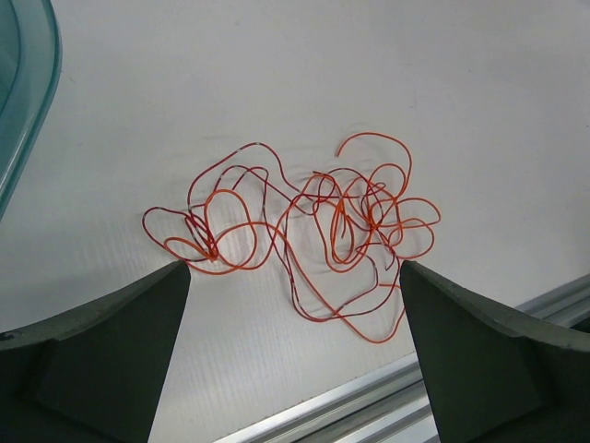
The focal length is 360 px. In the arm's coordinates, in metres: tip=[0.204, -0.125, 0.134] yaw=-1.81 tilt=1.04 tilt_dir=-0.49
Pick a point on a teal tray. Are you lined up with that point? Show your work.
Teal tray: pixel (29, 34)
Where the gripper would land if lowered straight down: (229, 267)
Offset right in the picture ≈ -0.110 m
Offset up in the picture ≈ 0.106 m
Picture right, in the arm's axes = (cos(yaw), sin(yaw)) = (cos(-1.81), sin(-1.81)) = (-0.237, -0.972)
Picture up, in the arm's axes = (-sin(yaw), cos(yaw)) = (0.972, -0.237)
Move = offset right × picture right + offset up × picture up = -0.110 × (-0.237, -0.972) + 0.106 × (0.972, -0.237) = (0.129, 0.082) m
New position = tip + move = (0.204, -0.125) + (0.129, 0.082) = (0.333, -0.043) m
Length of the move = √(0.129² + 0.082²) = 0.153 m
Lined up (within 0.02 m)? 0.153 ≥ 0.02, so no
